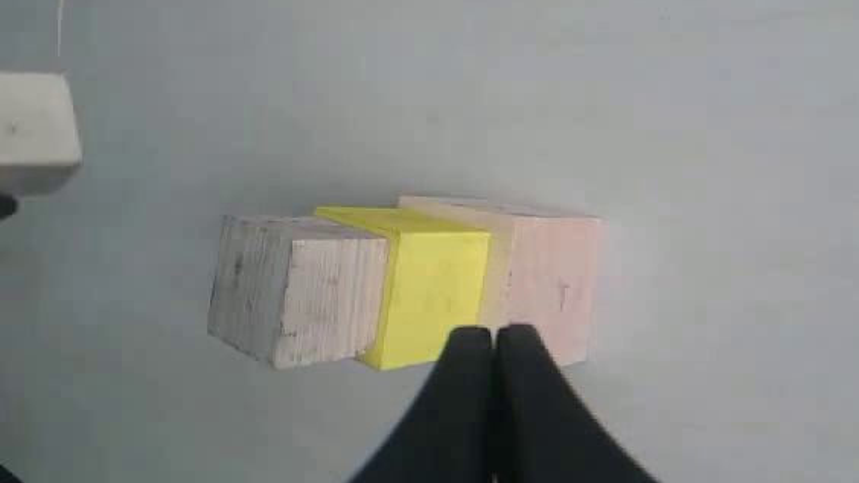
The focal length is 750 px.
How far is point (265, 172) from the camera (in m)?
0.626
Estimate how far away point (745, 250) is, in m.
0.373
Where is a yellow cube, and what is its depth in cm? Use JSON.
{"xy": [437, 256], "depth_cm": 35.1}
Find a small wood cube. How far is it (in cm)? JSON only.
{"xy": [299, 282], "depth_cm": 29.7}
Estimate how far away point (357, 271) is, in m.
0.319
